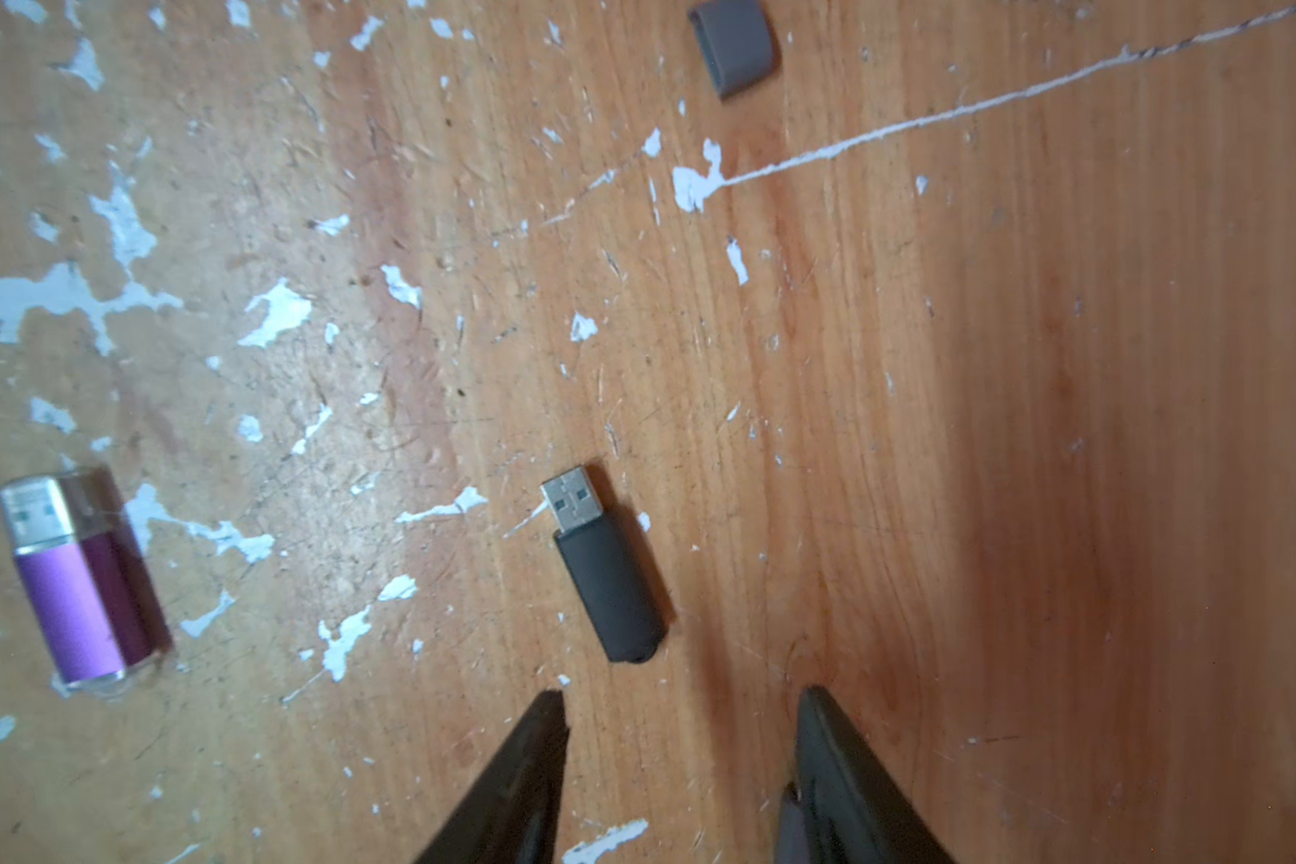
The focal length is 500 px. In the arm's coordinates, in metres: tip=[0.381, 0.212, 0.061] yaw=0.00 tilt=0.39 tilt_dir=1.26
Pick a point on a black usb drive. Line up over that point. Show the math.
Black usb drive: pixel (626, 619)
Where the gripper would land: (668, 617)
Offset right in the image ≈ -0.011 m
Offset up in the image ≈ 0.002 m
Image right, in the arm's axes = (cos(yaw), sin(yaw)) = (cos(0.00), sin(0.00)) = (1.000, 0.000)
Image up, in the arm's axes = (-sin(yaw), cos(yaw)) = (0.000, 1.000)
Move = offset right × image right + offset up × image up = -0.011 × (1.000, 0.000) + 0.002 × (0.000, 1.000) = (-0.011, 0.002) m
New position = tip + move = (0.381, 0.212) + (-0.011, 0.002) = (0.370, 0.214) m
Length of the move = √((-0.011)² + 0.002²) = 0.011 m
Already lined up (within 0.02 m)? 0.011 < 0.02, so yes
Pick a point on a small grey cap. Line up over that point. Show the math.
Small grey cap: pixel (730, 32)
Where the gripper would land: (668, 617)
Offset right in the image ≈ 0.014 m
Offset up in the image ≈ 0.139 m
Image right, in the arm's axes = (cos(yaw), sin(yaw)) = (cos(0.00), sin(0.00)) = (1.000, 0.000)
Image up, in the arm's axes = (-sin(yaw), cos(yaw)) = (0.000, 1.000)
Move = offset right × image right + offset up × image up = 0.014 × (1.000, 0.000) + 0.139 × (0.000, 1.000) = (0.014, 0.139) m
New position = tip + move = (0.381, 0.212) + (0.014, 0.139) = (0.395, 0.351) m
Length of the move = √(0.014² + 0.139²) = 0.140 m
Already lined up (within 0.02 m)? 0.140 ≥ 0.02, so no
